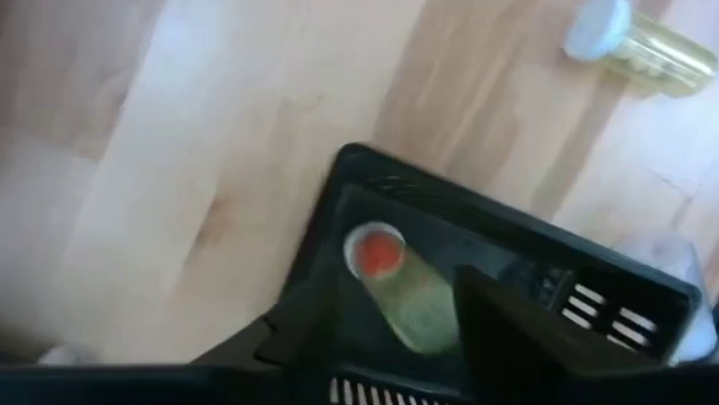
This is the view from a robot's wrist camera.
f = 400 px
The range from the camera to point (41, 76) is 150 millimetres.
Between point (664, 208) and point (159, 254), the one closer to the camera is point (159, 254).
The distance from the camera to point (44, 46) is 149 millimetres.
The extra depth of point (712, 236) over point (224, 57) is 66 millimetres.
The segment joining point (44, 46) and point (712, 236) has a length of 342 millimetres.
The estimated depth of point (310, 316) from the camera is 74 millimetres.
